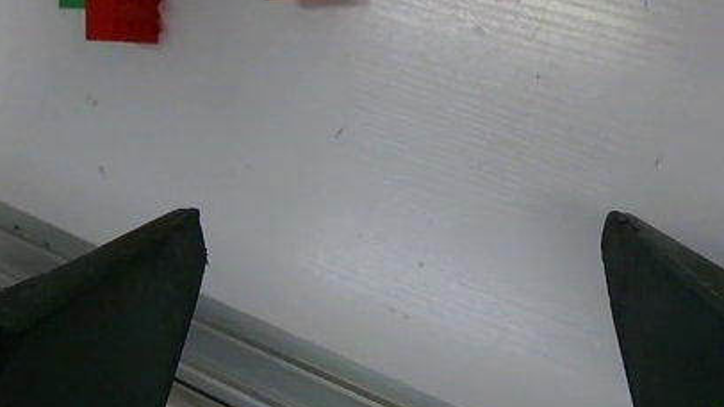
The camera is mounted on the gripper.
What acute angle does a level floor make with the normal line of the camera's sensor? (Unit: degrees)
59°
